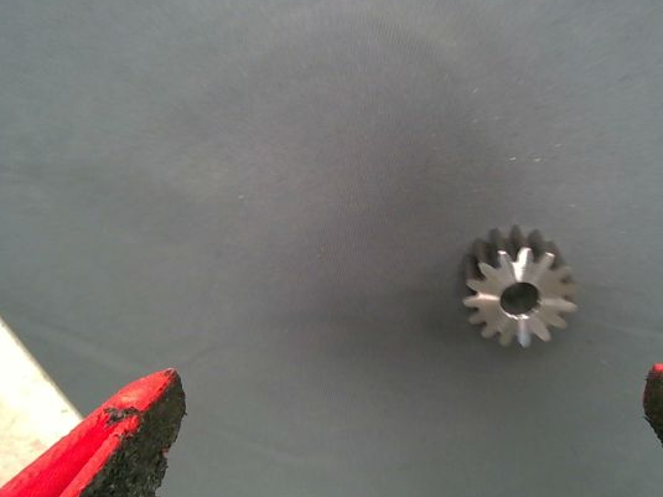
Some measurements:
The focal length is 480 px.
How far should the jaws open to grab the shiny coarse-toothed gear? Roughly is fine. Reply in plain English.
The real width of the shiny coarse-toothed gear is roughly 0.04 m.
